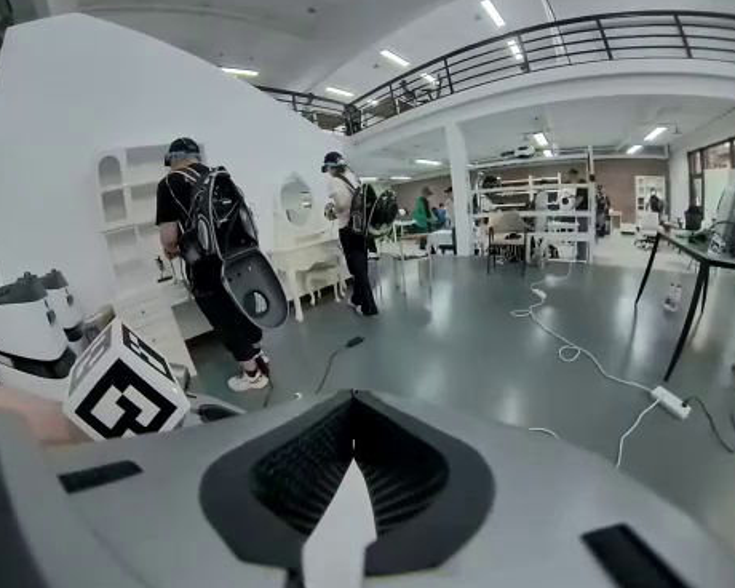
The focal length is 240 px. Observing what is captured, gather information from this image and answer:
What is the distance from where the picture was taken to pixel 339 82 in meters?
6.171

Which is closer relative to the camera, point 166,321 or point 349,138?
point 166,321

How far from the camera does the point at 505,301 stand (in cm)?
236.8

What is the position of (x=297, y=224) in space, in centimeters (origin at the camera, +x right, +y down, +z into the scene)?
(-83.6, -83.6, 275.6)

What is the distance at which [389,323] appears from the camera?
2246 mm

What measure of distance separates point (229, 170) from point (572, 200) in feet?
18.428

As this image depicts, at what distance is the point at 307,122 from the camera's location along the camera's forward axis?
2623 millimetres

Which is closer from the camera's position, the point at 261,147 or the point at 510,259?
the point at 261,147

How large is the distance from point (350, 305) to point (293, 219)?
1.238 m

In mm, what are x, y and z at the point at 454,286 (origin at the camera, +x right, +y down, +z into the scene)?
(1108, -85, 2985)

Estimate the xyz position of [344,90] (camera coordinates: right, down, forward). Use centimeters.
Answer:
(-73.6, -703.6, 671.3)

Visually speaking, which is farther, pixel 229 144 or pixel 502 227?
pixel 502 227

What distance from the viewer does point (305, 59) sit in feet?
16.018

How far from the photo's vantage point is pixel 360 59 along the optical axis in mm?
5119

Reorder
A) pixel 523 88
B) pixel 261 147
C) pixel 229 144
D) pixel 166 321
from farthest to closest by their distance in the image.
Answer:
pixel 523 88 → pixel 261 147 → pixel 229 144 → pixel 166 321

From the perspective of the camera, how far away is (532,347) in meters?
1.567

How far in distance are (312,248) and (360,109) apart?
186.18 inches

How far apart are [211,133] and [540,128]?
5751 mm

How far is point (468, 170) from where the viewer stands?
3.790m

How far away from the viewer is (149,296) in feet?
4.458

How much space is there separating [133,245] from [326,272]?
2055 millimetres

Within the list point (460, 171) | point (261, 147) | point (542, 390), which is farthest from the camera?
point (460, 171)

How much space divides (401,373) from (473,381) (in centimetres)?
45.5
